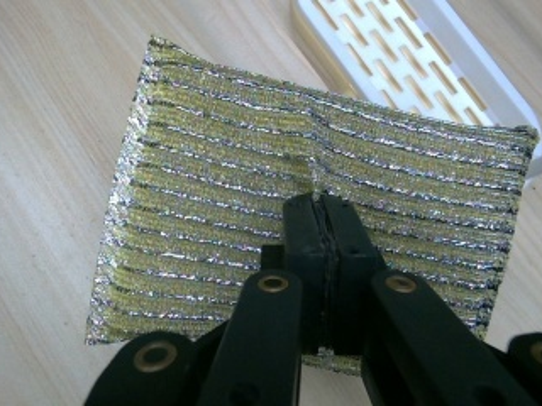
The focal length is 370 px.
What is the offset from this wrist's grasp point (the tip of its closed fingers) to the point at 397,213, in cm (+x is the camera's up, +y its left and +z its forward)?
(0.3, -2.9, 0.8)

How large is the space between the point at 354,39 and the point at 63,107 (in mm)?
151

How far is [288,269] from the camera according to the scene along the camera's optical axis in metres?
0.079

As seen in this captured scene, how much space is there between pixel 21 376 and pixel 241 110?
0.150 meters

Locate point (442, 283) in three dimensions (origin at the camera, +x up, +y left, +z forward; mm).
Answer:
(-26, -56, 119)

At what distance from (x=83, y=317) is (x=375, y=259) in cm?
14.7

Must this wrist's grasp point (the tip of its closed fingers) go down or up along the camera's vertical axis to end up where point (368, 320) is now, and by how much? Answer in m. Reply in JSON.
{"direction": "down", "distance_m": 0.017}

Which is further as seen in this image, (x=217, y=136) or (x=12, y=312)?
(x=12, y=312)

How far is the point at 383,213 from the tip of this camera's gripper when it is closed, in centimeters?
2.6

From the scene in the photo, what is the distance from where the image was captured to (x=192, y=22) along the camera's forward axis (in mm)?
205

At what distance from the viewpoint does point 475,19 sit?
0.726 ft

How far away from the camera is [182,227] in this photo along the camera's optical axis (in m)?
0.115

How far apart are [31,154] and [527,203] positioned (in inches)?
10.20

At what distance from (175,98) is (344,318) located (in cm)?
8.2

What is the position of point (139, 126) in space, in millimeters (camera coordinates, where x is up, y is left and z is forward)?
(24, 41, 115)

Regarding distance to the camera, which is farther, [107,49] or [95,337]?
[107,49]

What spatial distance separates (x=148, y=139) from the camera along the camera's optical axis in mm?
115

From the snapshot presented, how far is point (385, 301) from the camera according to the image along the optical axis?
0.066 m

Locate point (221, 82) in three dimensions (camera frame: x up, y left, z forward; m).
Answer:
(0.039, 0.016, 0.118)

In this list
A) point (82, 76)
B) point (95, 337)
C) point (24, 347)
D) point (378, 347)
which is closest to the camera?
point (378, 347)

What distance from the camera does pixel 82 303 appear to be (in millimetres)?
170

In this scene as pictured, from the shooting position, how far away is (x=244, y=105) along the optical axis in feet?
0.392

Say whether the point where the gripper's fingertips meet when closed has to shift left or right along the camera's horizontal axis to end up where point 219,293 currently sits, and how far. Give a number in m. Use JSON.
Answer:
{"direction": "left", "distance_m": 0.028}

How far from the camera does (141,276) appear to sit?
0.112 metres

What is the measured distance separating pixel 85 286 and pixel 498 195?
0.573 ft

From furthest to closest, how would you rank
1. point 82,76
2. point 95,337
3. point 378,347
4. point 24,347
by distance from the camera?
point 82,76
point 24,347
point 95,337
point 378,347

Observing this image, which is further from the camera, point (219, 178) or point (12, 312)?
point (12, 312)
